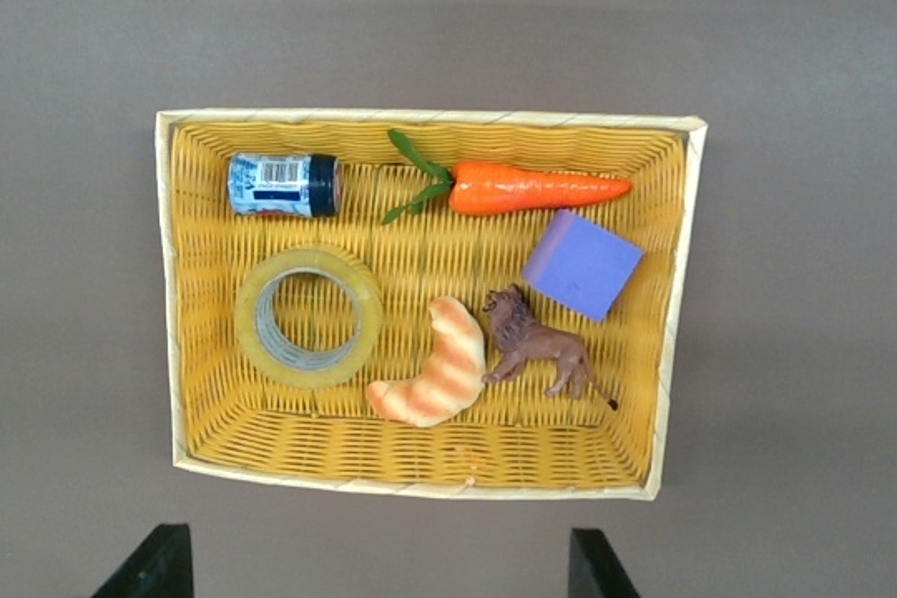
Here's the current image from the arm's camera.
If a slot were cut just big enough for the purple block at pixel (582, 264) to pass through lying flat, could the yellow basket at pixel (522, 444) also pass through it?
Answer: no
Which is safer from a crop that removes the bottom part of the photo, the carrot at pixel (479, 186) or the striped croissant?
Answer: the carrot
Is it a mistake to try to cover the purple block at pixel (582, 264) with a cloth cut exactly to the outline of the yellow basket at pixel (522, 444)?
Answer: no
